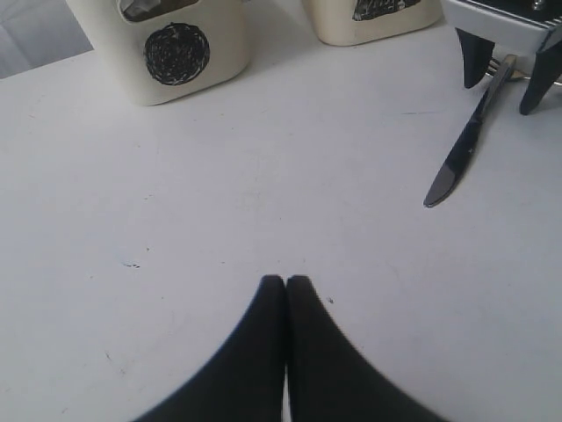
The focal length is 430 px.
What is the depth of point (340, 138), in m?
0.384
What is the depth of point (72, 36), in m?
0.691
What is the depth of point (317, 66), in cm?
48.5
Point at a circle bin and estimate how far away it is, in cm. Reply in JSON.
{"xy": [169, 48], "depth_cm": 44.1}
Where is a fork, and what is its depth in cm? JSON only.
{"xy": [518, 75], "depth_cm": 39.9}
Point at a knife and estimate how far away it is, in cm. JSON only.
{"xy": [453, 169], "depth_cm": 32.8}
